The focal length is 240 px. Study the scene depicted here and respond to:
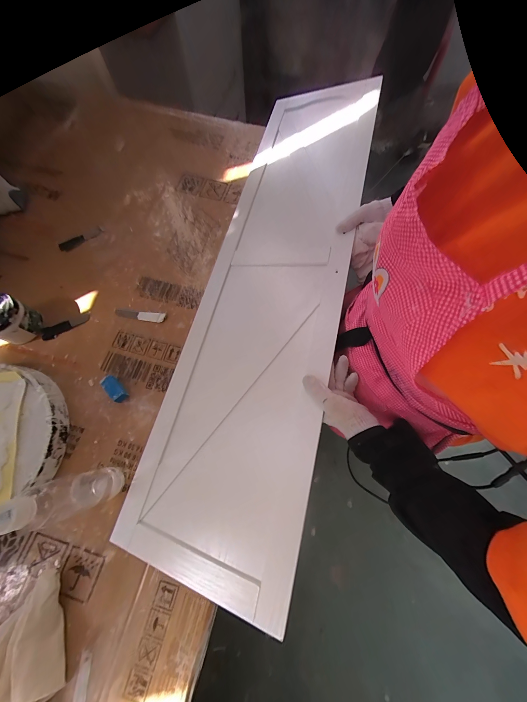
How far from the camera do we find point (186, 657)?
0.36 meters

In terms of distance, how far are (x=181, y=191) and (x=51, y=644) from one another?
93.4cm

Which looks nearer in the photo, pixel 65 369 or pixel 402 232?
pixel 402 232

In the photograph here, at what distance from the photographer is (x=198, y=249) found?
2.058ft

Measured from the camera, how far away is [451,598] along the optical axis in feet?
3.23

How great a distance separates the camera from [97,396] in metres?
0.50

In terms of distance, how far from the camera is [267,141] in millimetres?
686

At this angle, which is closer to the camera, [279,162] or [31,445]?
[31,445]

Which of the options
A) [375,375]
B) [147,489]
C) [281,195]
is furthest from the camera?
[281,195]

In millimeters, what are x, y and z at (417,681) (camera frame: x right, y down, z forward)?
(592, 1269, 934)

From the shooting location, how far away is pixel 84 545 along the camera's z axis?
410mm

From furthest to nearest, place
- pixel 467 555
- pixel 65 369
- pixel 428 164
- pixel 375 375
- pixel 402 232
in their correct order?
1. pixel 65 369
2. pixel 375 375
3. pixel 467 555
4. pixel 428 164
5. pixel 402 232

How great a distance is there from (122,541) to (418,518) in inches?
17.14

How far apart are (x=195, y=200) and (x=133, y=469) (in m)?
0.68

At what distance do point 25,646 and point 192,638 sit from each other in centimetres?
22.3

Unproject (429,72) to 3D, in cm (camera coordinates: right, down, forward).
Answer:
(104.0, -174.3, 152.3)

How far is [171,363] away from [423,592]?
1.38 metres

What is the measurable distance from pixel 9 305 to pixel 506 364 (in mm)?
747

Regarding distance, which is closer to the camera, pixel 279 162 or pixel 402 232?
pixel 402 232

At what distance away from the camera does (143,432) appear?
472 millimetres

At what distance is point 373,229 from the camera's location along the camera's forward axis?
46.6cm

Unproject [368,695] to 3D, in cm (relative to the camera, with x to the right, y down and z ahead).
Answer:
(40.0, 130.8, 92.5)

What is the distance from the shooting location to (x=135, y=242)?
2.067 ft
